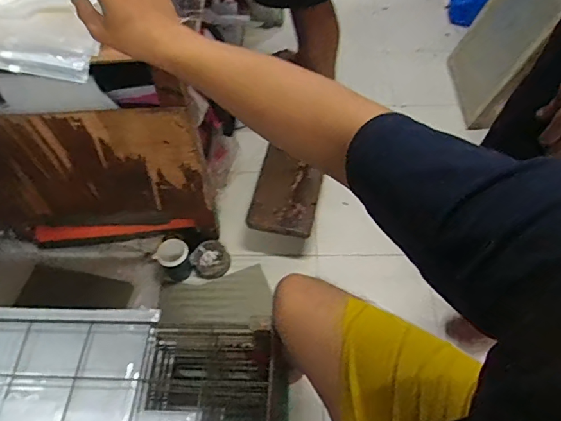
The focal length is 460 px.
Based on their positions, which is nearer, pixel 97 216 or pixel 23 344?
pixel 23 344

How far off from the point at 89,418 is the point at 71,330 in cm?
14.8

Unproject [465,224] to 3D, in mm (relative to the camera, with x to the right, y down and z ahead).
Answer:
(243, 19, 603)

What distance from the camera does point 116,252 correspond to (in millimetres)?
1262

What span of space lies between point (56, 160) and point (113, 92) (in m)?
0.23

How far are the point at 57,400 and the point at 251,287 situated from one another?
57.1cm

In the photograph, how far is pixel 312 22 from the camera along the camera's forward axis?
1320 millimetres

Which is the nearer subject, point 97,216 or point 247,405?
point 247,405

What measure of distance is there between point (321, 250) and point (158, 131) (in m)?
0.53

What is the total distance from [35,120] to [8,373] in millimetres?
466

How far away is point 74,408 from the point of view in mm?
712

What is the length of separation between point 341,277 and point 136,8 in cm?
92.0

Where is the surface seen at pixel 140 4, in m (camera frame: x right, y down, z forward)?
(-0.134, -0.196, 0.438)

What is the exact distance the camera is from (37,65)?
56.8 cm

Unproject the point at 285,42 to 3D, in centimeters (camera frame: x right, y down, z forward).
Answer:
(1.7, -58.8, 160.8)

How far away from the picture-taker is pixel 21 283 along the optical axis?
1221 mm

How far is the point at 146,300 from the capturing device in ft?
3.87

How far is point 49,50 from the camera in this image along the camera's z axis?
56.5 cm

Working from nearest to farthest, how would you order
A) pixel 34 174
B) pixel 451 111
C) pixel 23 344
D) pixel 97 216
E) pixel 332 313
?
pixel 332 313 < pixel 23 344 < pixel 34 174 < pixel 97 216 < pixel 451 111

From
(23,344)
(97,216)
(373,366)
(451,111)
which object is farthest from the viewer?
(451,111)

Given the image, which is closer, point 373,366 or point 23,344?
point 373,366

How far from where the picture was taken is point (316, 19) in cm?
130.0

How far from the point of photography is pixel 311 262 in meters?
1.24
